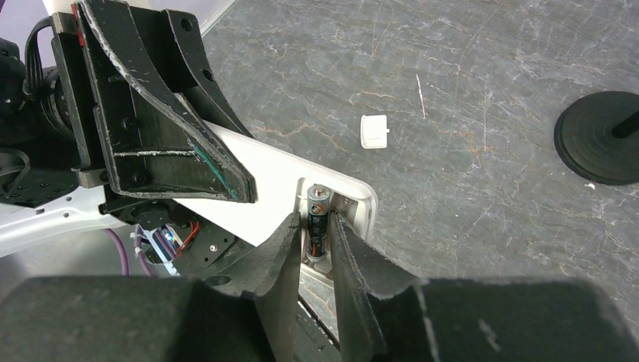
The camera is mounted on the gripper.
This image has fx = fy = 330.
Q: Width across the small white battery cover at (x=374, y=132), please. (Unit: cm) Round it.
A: approx. 4 centimetres
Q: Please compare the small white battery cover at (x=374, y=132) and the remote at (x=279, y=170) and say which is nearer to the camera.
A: the remote
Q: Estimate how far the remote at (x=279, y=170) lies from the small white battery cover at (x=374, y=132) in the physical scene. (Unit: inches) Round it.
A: approx. 13 inches
